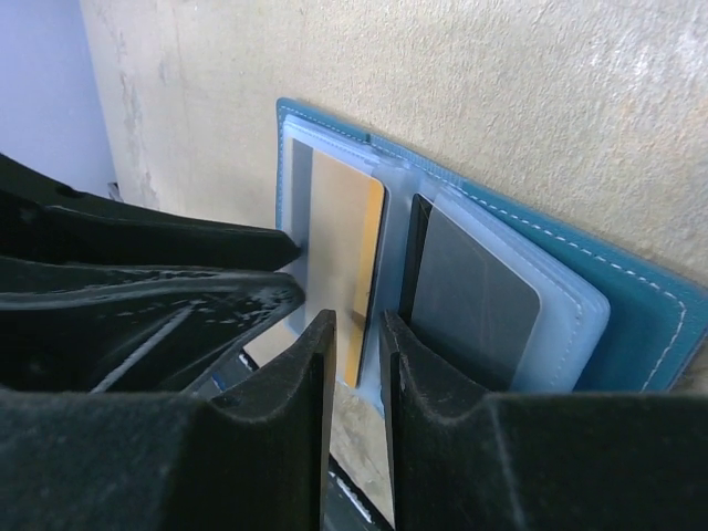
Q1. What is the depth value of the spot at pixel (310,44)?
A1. It's about 158 millimetres away.

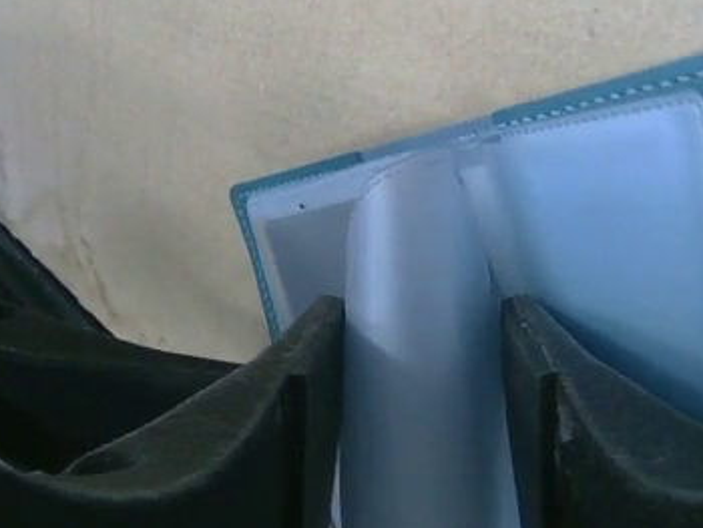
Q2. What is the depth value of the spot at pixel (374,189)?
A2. It's about 139 millimetres away.

